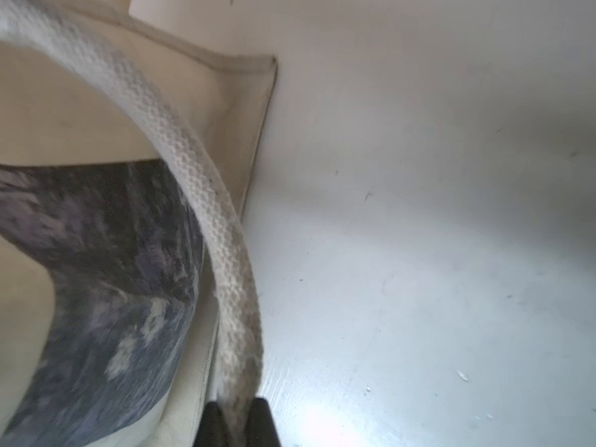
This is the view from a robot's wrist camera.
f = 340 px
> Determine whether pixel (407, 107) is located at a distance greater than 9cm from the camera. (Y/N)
Y
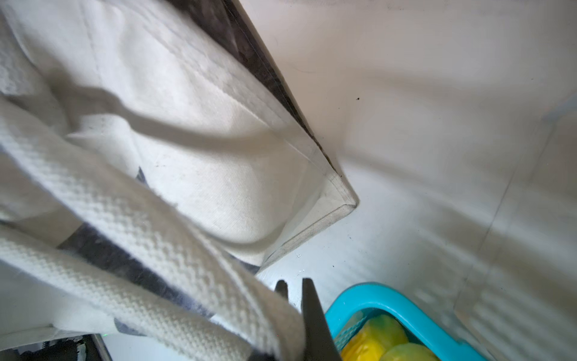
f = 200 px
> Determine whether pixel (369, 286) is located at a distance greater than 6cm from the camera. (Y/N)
Y
